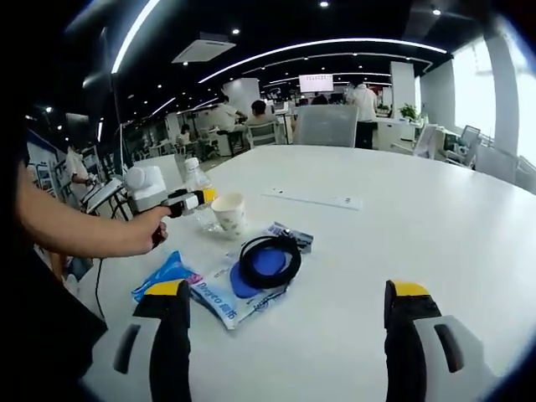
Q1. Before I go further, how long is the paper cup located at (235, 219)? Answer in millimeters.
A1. Around 95 mm long.

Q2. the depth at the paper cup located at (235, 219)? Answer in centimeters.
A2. It's about 34.6 cm away.

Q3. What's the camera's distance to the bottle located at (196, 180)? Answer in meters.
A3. Approximately 0.342 m.

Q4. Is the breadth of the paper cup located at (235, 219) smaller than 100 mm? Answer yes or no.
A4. Yes.

